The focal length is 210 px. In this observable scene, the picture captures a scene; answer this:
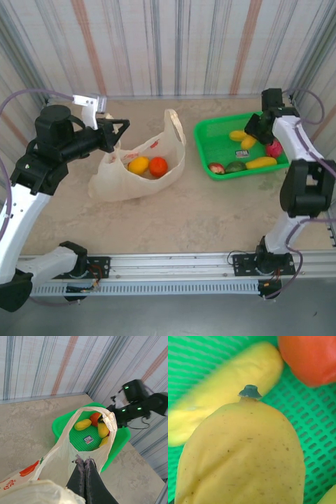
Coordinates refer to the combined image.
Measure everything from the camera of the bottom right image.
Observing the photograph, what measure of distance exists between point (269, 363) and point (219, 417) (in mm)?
102

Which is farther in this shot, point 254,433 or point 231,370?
point 231,370

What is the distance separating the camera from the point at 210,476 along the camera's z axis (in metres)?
0.067

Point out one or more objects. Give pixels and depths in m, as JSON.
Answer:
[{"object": "plump yellow plastic fruit", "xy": [238, 477], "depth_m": 0.066}]

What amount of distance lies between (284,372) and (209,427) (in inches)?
5.32

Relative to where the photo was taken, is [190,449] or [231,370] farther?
[231,370]

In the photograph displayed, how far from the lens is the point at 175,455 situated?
8.65 inches

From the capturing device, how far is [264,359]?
16.7cm

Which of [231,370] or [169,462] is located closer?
[231,370]

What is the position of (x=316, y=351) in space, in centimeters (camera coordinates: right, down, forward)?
(4.0, -4.3, 13.5)

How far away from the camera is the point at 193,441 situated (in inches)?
3.07

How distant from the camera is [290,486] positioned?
7.1 centimetres

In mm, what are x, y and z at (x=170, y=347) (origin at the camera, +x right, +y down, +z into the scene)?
(-57, -50, 142)

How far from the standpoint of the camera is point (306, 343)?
5.39 inches

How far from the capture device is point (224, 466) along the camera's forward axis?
0.068 m

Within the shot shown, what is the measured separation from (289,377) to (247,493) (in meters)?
0.149

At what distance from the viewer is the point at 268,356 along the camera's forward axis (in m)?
0.169
